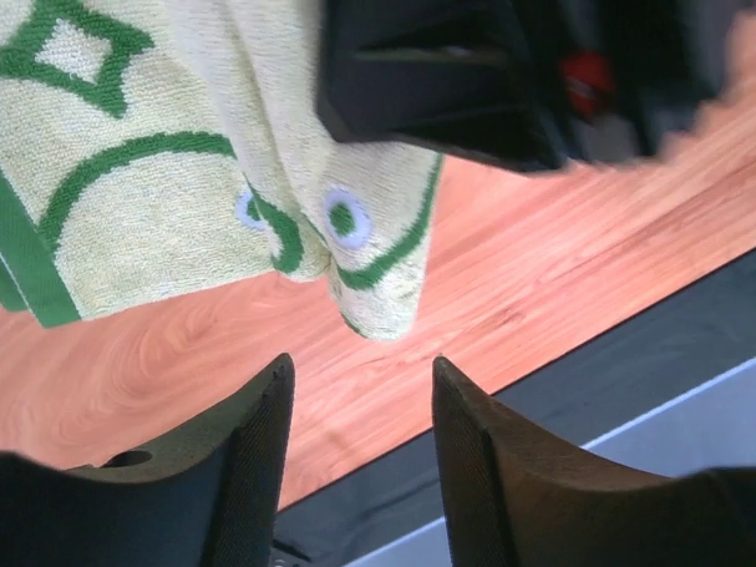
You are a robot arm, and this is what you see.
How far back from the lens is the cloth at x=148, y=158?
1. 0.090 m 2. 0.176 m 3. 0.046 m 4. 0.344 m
2. 0.176 m
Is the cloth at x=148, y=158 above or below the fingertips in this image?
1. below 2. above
2. above
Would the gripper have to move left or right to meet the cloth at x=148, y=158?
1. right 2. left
2. left
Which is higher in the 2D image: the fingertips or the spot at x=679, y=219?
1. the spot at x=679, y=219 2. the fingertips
1. the spot at x=679, y=219
